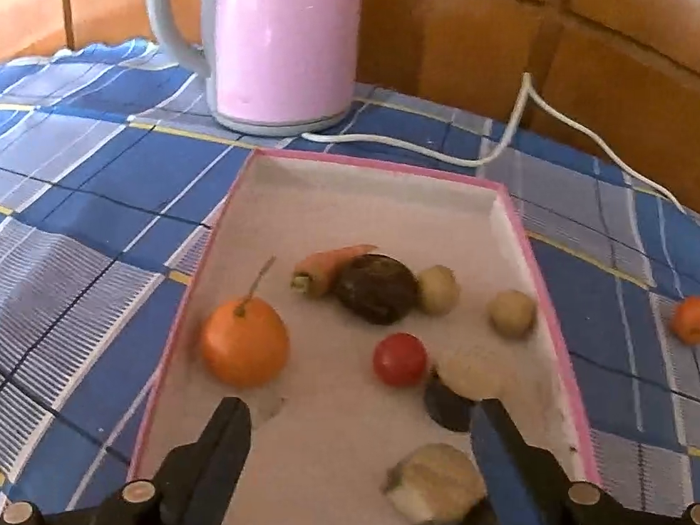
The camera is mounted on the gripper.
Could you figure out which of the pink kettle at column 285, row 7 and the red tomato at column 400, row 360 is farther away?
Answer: The pink kettle is further away.
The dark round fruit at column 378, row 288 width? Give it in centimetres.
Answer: I'd estimate 4.7 cm.
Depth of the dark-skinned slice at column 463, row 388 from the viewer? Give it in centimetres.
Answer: Maybe 17.8 cm.
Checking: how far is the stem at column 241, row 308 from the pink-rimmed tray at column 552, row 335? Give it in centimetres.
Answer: It comes to 15.3 cm.
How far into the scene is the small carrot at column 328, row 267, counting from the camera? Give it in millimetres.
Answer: 229 mm from the camera.
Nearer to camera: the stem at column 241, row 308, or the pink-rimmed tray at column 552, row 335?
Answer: The stem is closer.
